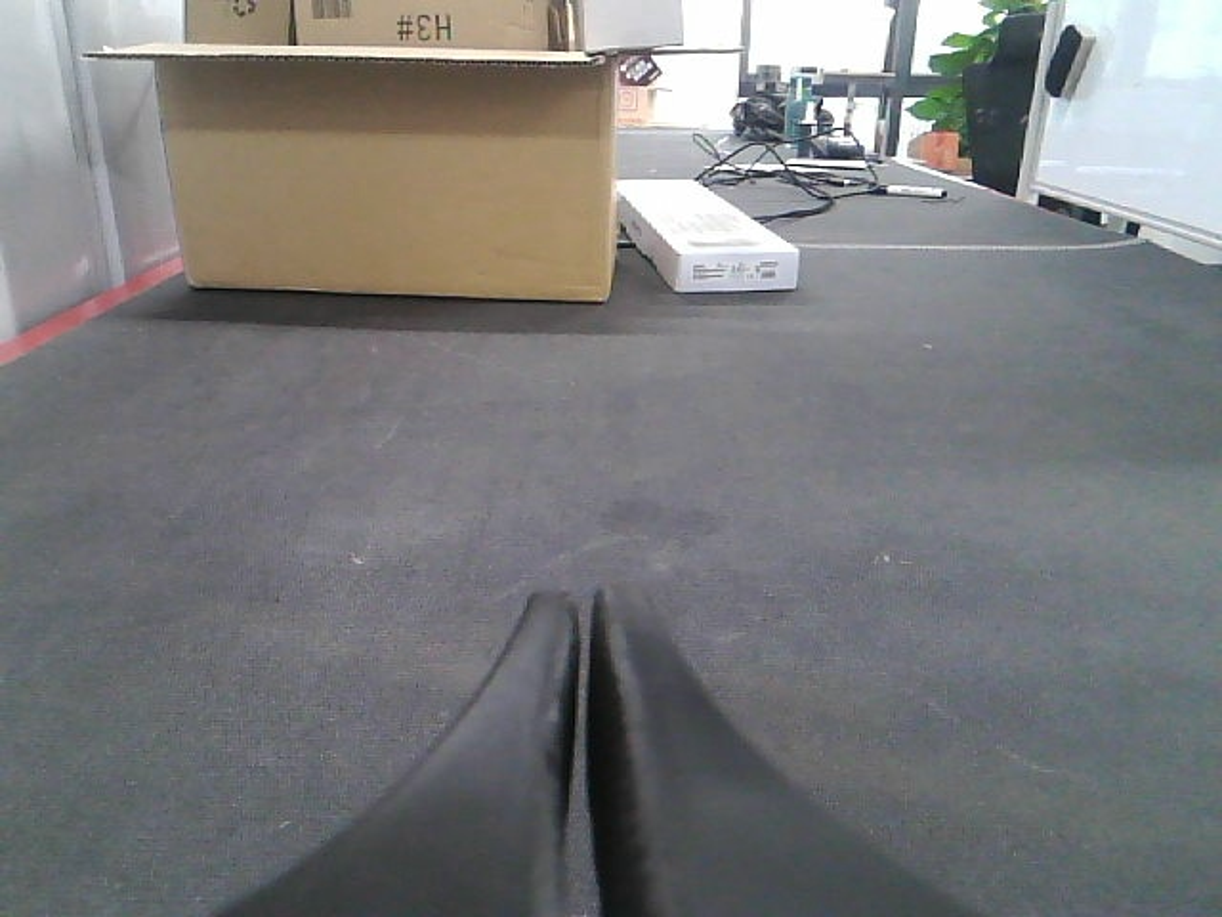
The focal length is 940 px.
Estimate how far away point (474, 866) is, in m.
0.063
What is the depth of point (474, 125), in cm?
93.5
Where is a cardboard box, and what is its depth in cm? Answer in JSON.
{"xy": [346, 170], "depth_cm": 96.0}
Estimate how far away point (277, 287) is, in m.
1.016
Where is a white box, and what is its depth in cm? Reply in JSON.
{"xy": [701, 243], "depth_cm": 108.6}
